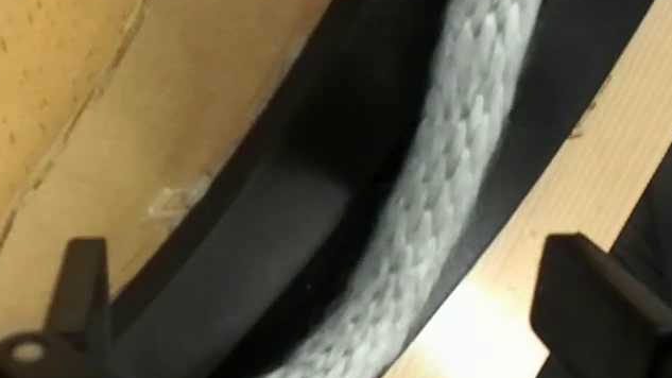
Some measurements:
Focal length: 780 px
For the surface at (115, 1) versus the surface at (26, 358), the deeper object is the surface at (115, 1).
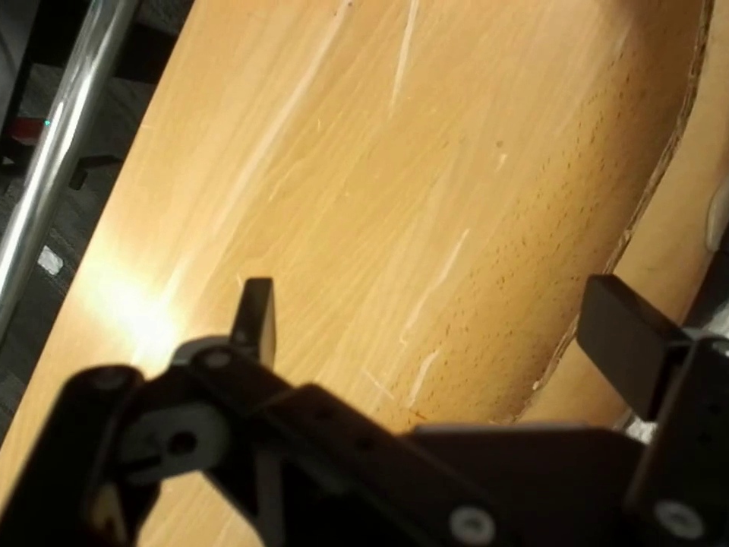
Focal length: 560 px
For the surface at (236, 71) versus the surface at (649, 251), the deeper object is the surface at (236, 71).
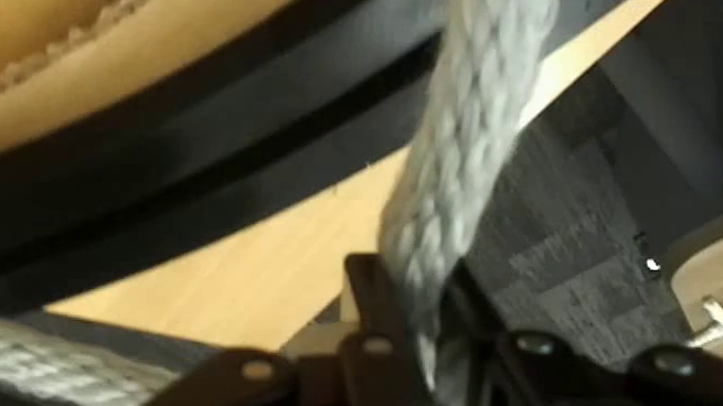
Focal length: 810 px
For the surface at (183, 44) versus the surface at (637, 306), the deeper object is the surface at (637, 306).
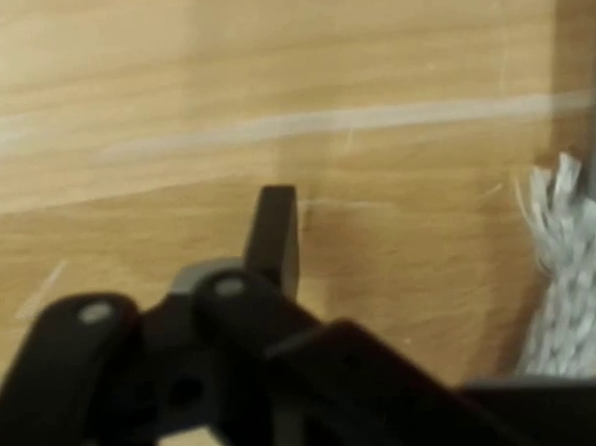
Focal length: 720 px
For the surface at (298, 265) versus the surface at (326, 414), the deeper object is the surface at (298, 265).
